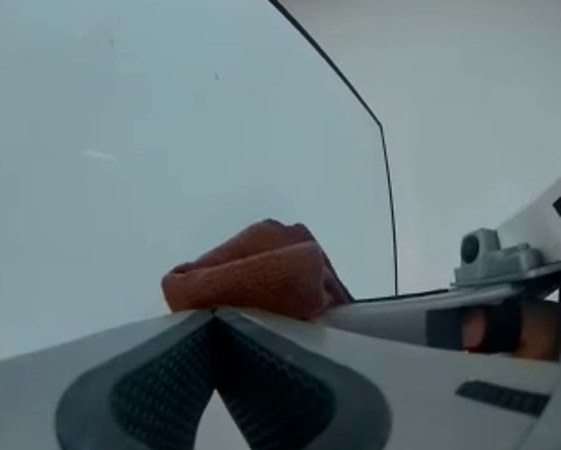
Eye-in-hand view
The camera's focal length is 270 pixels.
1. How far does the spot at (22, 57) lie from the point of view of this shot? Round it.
approximately 0.12 m
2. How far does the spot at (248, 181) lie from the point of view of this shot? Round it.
approximately 0.33 m
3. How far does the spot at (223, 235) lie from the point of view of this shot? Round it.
approximately 0.28 m
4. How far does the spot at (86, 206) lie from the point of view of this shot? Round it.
approximately 0.17 m
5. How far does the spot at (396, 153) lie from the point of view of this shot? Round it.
approximately 1.18 m
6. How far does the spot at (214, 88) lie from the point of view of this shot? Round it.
approximately 0.28 m
